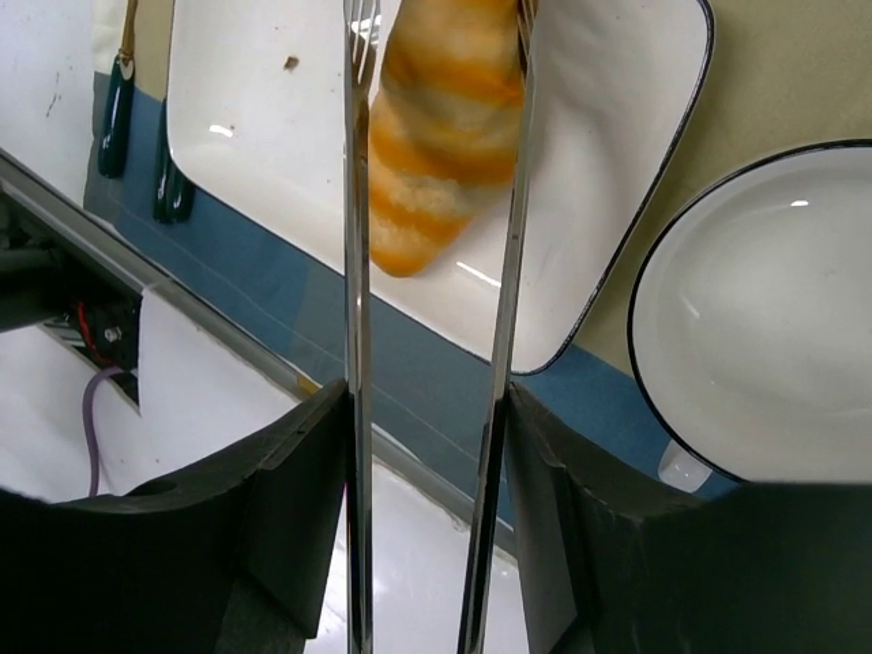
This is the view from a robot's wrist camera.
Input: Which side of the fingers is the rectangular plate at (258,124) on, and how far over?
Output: 9.9 centimetres to the left
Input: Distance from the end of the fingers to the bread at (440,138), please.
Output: 9.8 centimetres
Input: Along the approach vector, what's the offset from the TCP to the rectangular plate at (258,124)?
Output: 18.7 centimetres
